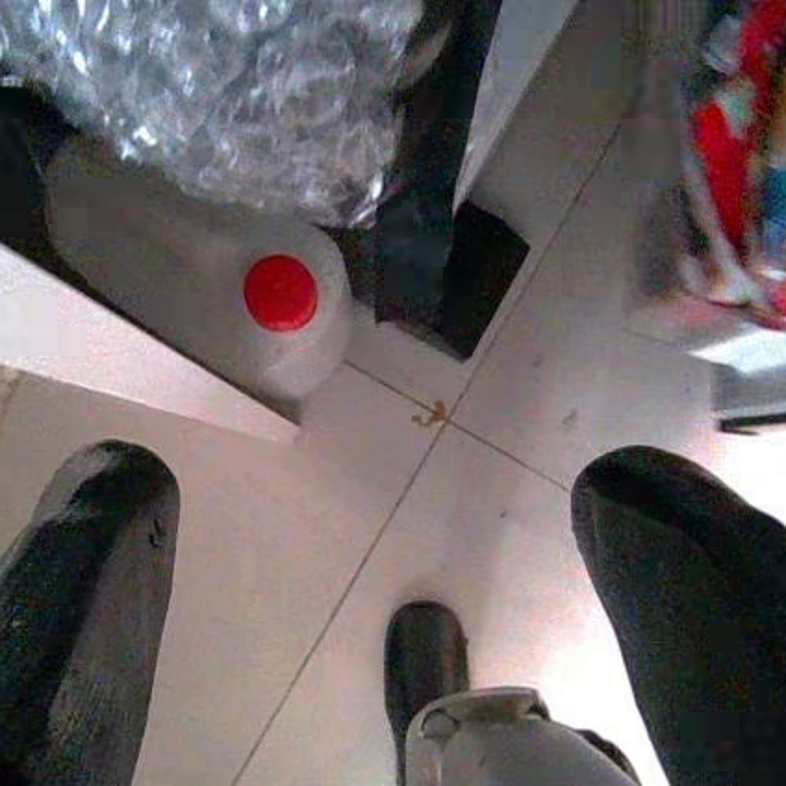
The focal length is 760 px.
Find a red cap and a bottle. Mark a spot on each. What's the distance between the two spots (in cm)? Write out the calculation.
Red cap: at (280, 286), depth ≈ 43.7 cm
Bottle: at (243, 288), depth ≈ 44.1 cm
Offset across the image ≈ 2.2 cm
Depth offset = 44.1 - 43.7 = 0.4 cm
Total distance = √(offset across the image² + depth offset²) = √(2.2² + 0.4²) = 2.2 cm
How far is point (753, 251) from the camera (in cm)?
38.5
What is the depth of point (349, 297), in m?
0.495
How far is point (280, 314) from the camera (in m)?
0.440
